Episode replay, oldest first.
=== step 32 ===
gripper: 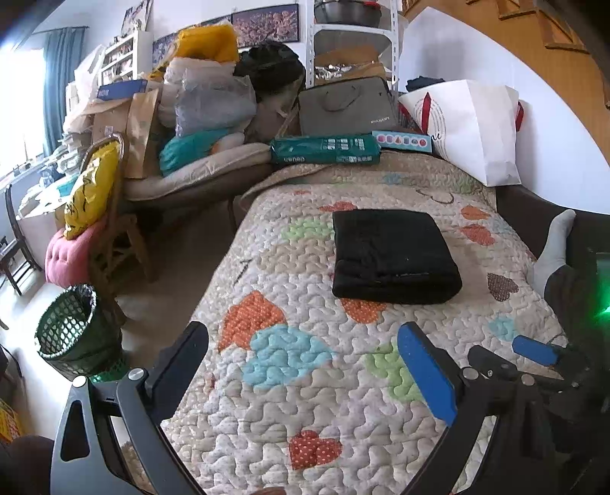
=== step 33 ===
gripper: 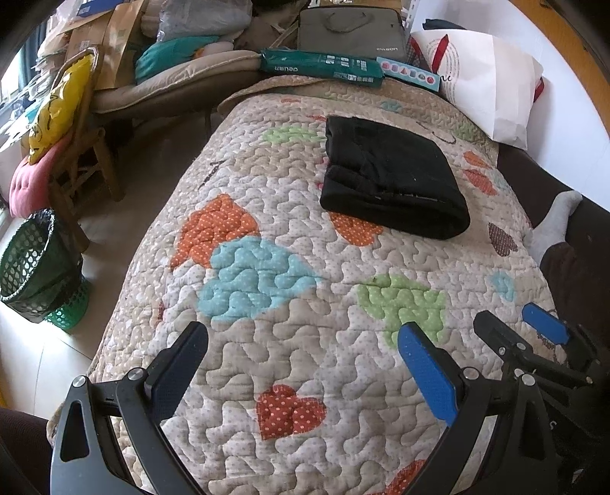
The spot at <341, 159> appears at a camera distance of 23.7 cm.
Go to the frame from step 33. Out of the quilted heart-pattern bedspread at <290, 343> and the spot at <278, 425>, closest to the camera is the spot at <278, 425>.
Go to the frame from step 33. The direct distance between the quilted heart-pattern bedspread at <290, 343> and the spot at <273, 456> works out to 8.6 cm.
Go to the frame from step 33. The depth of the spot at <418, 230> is 25.2 cm.
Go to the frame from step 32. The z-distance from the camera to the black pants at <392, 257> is 30.2 cm.
